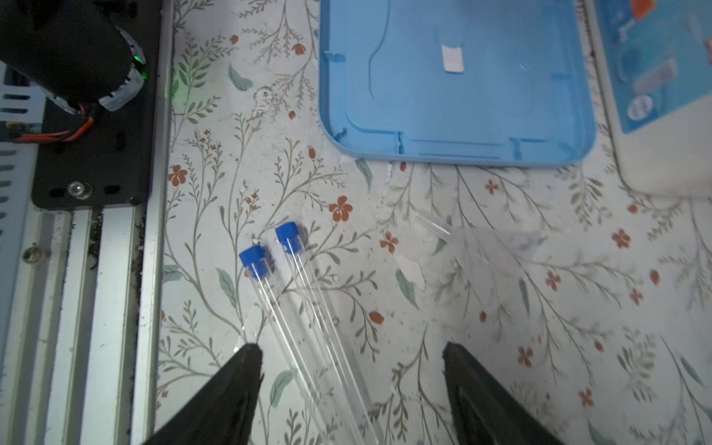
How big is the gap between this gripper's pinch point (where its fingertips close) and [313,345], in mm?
97

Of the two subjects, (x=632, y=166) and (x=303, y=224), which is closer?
(x=303, y=224)

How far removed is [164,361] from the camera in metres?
0.169

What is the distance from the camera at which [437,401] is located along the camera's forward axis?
18.1cm

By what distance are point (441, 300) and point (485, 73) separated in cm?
19.7

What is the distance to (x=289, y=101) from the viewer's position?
0.214m

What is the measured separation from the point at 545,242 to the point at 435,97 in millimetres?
150

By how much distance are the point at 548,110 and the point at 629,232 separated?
0.408 feet

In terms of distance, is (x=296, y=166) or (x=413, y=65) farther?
(x=413, y=65)

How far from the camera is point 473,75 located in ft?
0.754

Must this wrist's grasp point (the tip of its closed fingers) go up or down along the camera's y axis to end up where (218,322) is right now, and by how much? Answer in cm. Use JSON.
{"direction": "down", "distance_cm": 2.0}

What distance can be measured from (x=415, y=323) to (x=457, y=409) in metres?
0.107

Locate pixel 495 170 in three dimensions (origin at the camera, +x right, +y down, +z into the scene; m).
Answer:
(0.125, -0.039, 0.220)

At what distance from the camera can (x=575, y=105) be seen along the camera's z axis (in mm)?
229

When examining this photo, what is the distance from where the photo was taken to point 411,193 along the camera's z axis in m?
0.209

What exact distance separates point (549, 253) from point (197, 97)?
1.050ft

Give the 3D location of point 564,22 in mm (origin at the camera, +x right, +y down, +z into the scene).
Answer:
(210, -181, 246)

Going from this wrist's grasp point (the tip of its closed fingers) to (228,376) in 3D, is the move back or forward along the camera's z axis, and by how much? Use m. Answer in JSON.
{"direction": "back", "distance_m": 0.020}

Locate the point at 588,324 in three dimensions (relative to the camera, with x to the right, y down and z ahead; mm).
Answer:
(191, 82, 202)

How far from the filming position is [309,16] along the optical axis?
0.761ft

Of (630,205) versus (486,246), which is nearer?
(486,246)

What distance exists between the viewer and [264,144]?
0.205 m

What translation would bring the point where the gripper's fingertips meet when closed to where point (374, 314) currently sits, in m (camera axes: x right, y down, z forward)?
(0.017, 0.019, 0.094)

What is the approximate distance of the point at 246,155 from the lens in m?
0.202

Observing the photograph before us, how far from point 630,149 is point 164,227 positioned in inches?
15.40
